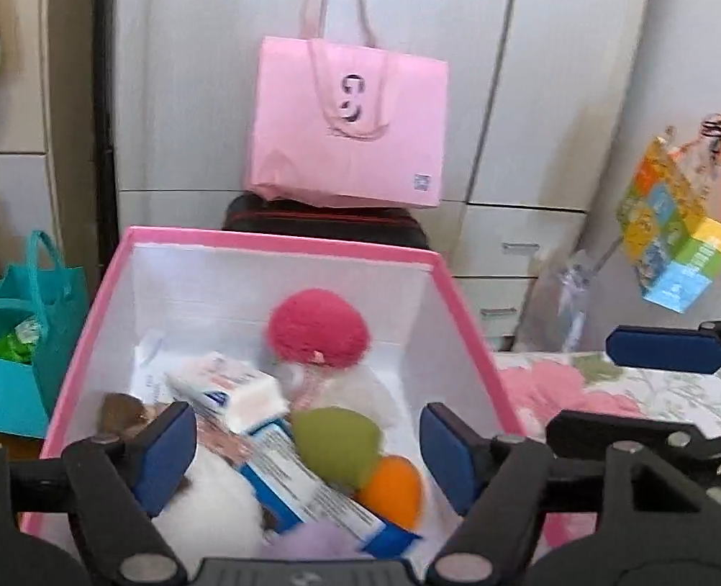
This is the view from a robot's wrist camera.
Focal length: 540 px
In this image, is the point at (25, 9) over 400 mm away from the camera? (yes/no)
yes
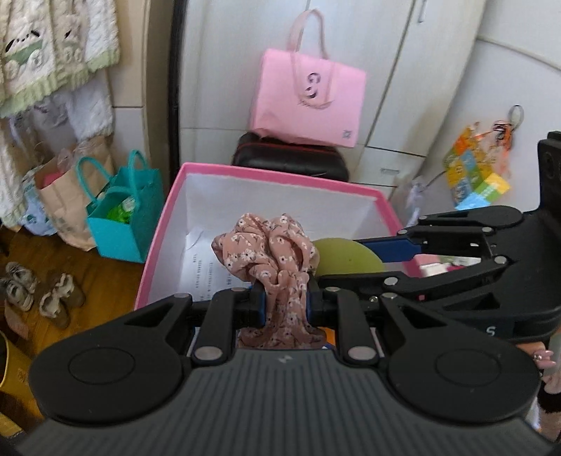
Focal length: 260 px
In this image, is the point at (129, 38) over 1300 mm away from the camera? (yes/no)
no
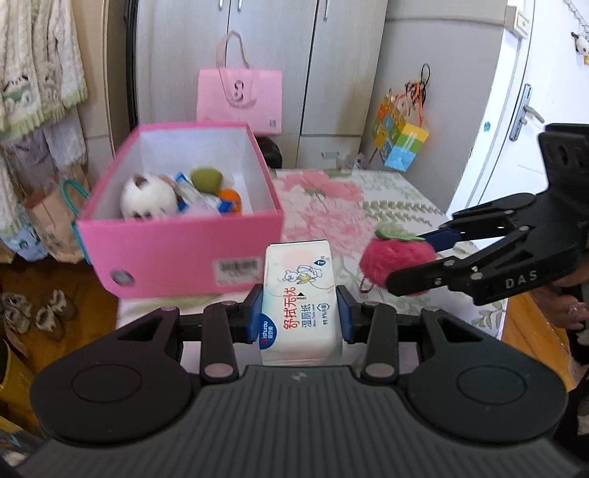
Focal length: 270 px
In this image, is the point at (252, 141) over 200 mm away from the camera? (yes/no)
yes
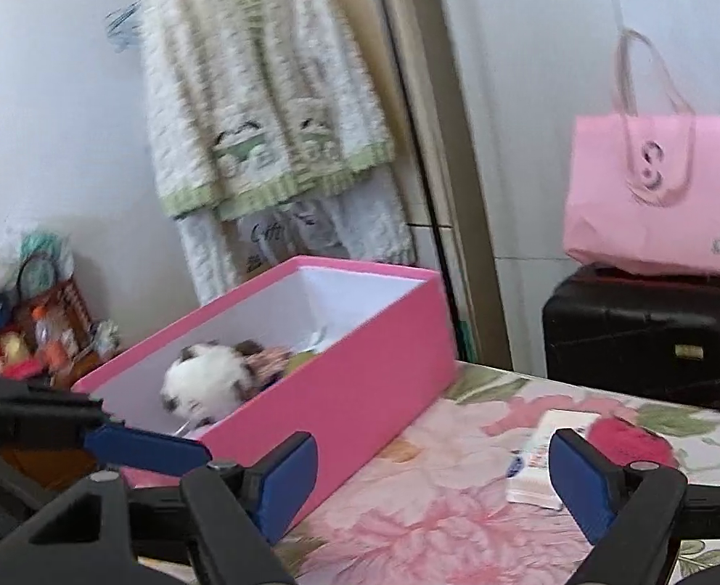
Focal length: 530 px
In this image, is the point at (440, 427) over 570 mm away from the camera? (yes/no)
no
